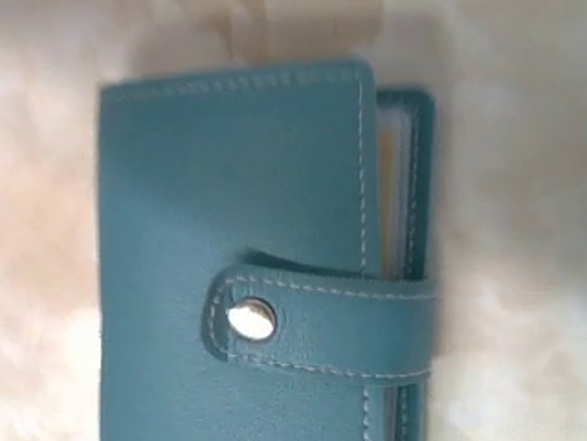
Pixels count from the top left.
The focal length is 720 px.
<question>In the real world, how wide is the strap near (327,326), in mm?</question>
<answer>Looks like 20 mm.</answer>
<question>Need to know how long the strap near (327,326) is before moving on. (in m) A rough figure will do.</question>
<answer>Looks like 0.05 m.</answer>
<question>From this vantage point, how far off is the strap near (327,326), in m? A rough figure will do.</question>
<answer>Approximately 0.15 m.</answer>
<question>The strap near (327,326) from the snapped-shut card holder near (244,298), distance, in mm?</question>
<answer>It comes to 18 mm.</answer>
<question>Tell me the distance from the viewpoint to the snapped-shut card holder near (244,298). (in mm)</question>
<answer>Depth: 151 mm.</answer>
